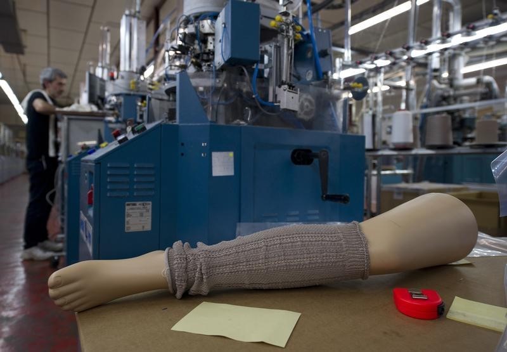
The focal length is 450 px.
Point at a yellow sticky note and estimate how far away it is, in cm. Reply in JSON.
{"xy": [239, 323], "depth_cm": 64.5}
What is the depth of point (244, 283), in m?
0.729
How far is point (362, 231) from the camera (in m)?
0.758
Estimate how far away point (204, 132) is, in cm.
98.2
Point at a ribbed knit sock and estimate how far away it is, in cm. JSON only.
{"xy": [270, 260], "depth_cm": 72.6}
